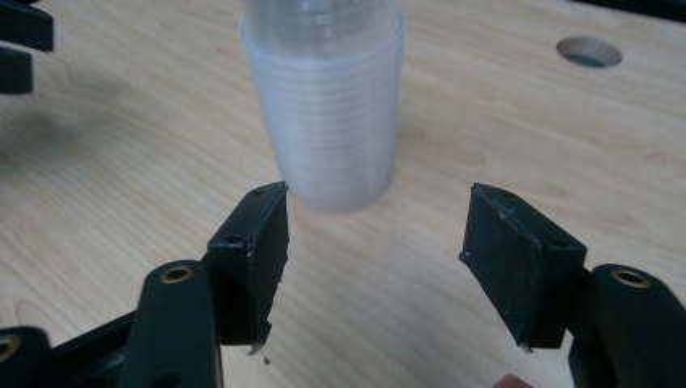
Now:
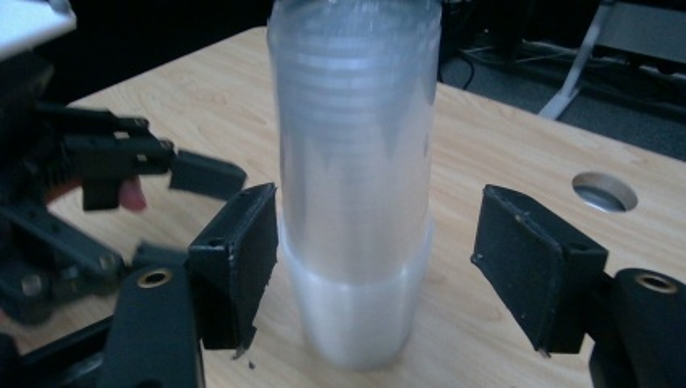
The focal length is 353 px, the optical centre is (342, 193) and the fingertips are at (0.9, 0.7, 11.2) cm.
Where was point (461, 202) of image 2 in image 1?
[442, 70]
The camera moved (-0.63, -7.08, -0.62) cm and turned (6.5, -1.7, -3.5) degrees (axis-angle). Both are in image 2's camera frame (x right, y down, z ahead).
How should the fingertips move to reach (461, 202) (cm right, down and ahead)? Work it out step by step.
Match in image 1: (442, 70)
Lens distortion: small
With the camera's turn undone = (442, 70) rotated by (-6.5, 1.7, 3.5) degrees = (456, 119)
Parallax in y = 119 - 202 = -83 px
Pixels from centre = 119 - 193 = -74 px
Depth = (focal length · move down - pixels from centre · move ahead) / parallax = (353 · (-7.08) - (-74) · (-0.62)) / (-83) = (-2499.24 - 45.88) / (-83) = -2545.12 / (-83) = 30.7 cm
Right of the camera = (x - centre x) · depth / focal length = (461 - 342) · 30.7 / 353 = 10.3 cm
Down from the camera = (y - centre y) · depth / focal length = (202 - 193) · 30.7 / 353 = 0.8 cm
Offset = (right, down, depth) - fingertips = (10.3, 0.8, 30.7) - (0.9, 0.7, 11.2) = (9.4, 0.1, 19.5) cm
Between the fingers? no
